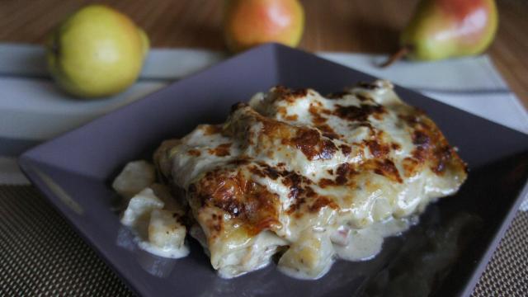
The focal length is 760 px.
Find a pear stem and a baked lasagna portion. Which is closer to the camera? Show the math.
Pear stem: at (395, 57), depth ≈ 57.1 cm
Baked lasagna portion: at (308, 176), depth ≈ 37.6 cm
Depths: 37.6 < 57.1
Closer: baked lasagna portion
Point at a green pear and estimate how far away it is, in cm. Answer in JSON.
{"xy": [96, 52], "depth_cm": 48.4}
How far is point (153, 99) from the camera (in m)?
0.44
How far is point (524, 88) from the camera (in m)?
0.56
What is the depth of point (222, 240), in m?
0.35
